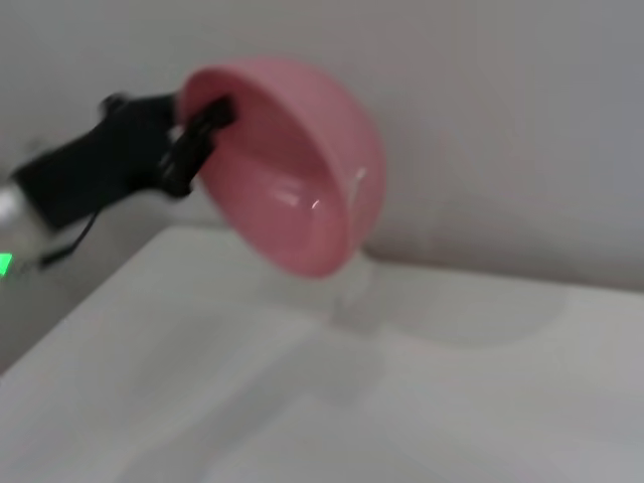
**Question:** Say the depth of pixel <474, 63>. A rough figure will do.
**Answer:** 0.45 m

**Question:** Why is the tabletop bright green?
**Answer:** It isn't green; it's white.

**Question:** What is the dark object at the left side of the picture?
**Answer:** It is a black robotic gripper at the end of an arm.

**Question:** Tell me which of pixel <403, 269> and the table @ <403, 403> sits nearer to the lens.
**Answer:** the table @ <403, 403>

**Question:** Pixel <623, 467> or pixel <543, 133>: which one is farther away from the camera?
**Answer:** pixel <543, 133>

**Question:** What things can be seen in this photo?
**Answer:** A pink bowl, a black gripper on a robot arm, a white table and a plain pale wall are in view.

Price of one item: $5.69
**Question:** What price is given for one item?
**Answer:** $5.69

